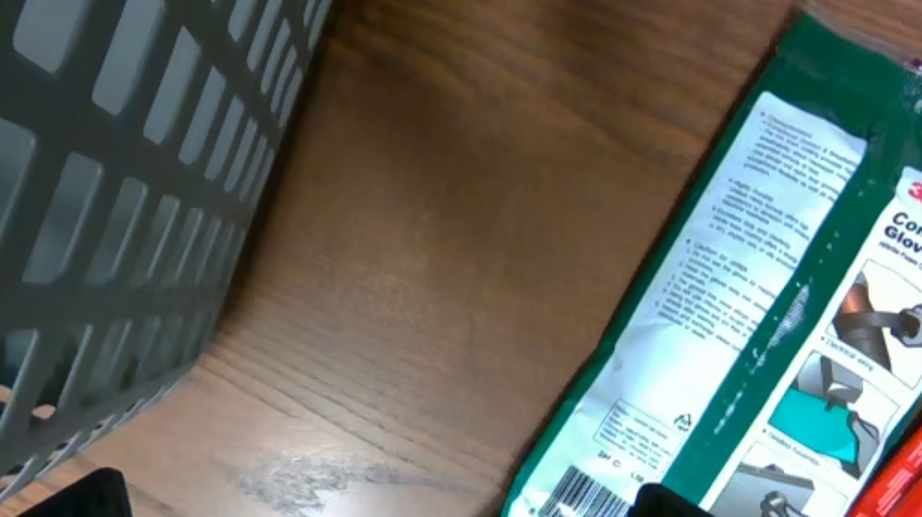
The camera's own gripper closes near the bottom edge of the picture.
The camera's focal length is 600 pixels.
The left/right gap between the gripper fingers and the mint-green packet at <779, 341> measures 0.179 metres right.
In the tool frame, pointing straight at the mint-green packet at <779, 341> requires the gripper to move down.
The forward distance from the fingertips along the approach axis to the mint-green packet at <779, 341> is 0.160 metres.
